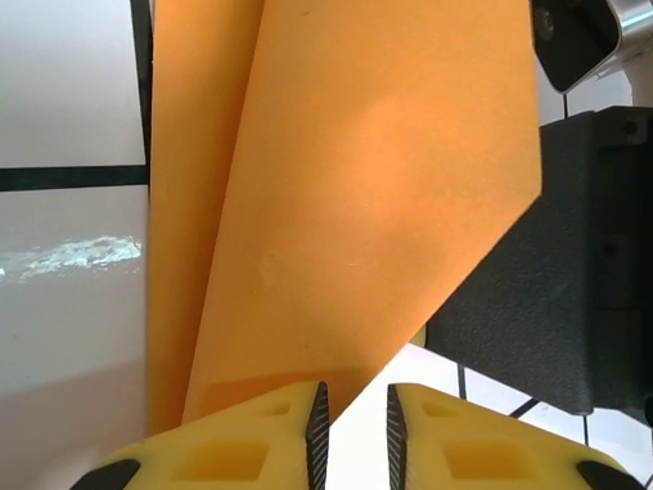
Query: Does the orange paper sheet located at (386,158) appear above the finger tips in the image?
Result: Yes.
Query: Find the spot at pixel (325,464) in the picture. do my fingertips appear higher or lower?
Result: Higher.
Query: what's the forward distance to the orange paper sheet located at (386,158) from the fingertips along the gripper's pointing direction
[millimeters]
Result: 25
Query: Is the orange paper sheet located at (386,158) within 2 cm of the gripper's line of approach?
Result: No.
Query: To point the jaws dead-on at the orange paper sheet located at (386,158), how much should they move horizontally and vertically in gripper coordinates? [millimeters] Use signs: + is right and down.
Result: (5, -39)
